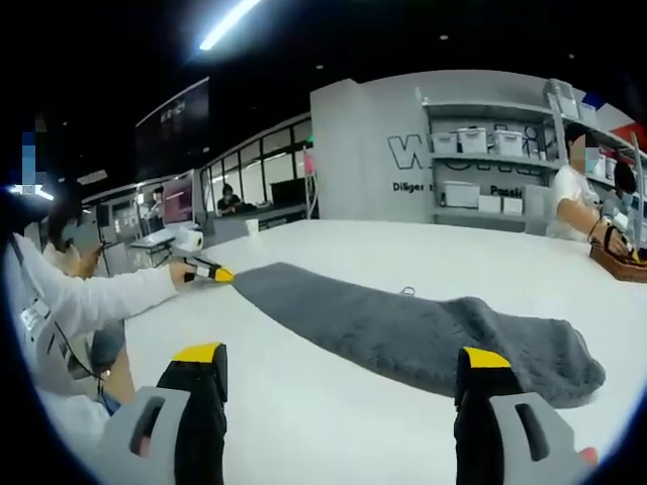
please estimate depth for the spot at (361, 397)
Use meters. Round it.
Roughly 0.19 m
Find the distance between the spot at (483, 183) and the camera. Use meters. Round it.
Roughly 2.03 m
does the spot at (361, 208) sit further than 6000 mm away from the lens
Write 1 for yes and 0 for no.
0
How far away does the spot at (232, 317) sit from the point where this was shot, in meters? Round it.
Roughly 0.36 m
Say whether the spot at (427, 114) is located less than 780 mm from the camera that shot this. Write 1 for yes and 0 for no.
0
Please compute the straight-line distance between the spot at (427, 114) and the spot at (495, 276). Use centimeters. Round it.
Roughly 235 cm
